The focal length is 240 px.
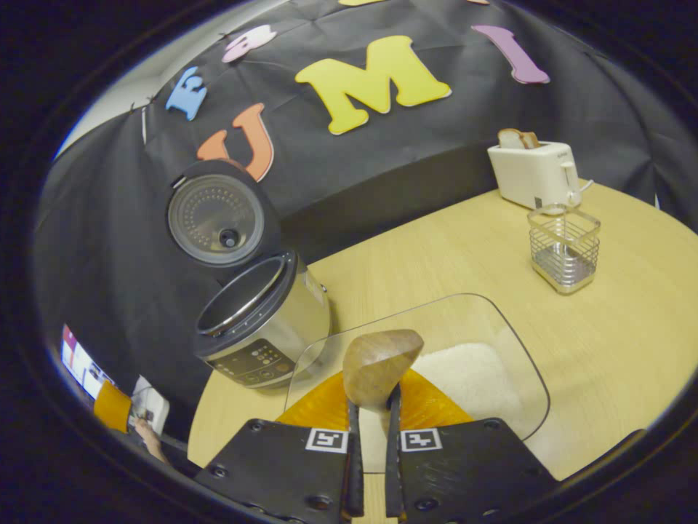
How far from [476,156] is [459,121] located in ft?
0.40

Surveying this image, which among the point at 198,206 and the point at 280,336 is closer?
the point at 280,336

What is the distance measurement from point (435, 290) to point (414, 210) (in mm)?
362

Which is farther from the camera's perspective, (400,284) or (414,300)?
(400,284)

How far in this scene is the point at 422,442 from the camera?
55 millimetres

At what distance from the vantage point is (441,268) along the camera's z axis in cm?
43.7

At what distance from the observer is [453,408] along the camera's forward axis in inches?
3.16

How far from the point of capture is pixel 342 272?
2.025 ft

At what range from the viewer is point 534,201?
390 mm

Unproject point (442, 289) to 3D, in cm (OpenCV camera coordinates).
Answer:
(16.0, 5.1, 38.6)

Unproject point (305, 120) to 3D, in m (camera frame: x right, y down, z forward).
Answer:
(-0.134, -0.459, 0.561)

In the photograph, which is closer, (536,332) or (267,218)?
(536,332)

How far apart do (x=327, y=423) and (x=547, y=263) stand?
1.211ft

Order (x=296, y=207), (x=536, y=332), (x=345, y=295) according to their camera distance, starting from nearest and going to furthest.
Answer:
(x=536, y=332)
(x=345, y=295)
(x=296, y=207)

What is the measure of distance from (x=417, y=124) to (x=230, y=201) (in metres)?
0.49

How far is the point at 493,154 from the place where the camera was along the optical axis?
45.8 cm

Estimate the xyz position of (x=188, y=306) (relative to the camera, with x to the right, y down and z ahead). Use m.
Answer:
(-0.674, 0.187, 0.811)

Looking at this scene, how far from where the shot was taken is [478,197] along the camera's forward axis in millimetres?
630

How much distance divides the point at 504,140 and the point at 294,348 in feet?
2.15

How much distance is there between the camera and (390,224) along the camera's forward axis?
0.71m

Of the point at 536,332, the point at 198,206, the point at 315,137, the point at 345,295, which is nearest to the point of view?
the point at 536,332

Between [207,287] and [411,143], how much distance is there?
0.95m

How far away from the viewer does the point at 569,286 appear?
226mm
